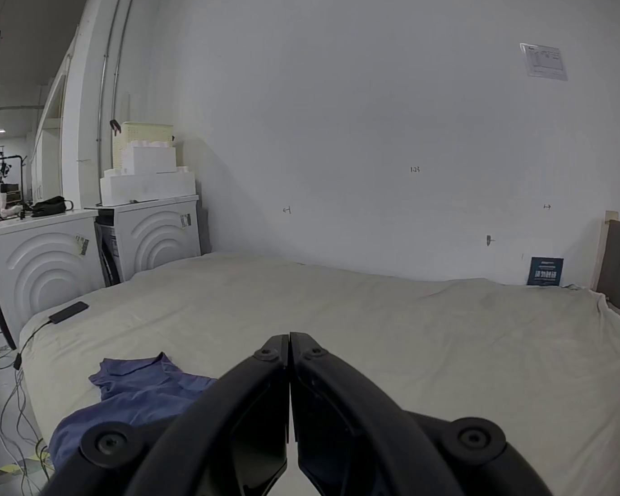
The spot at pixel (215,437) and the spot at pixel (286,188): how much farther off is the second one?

125.4 centimetres

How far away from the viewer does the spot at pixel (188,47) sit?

137.4 centimetres

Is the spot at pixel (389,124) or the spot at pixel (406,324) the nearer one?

the spot at pixel (406,324)

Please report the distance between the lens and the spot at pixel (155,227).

121.5 centimetres

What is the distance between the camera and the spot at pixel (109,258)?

105.0 centimetres

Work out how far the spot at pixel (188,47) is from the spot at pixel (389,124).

162.6 centimetres

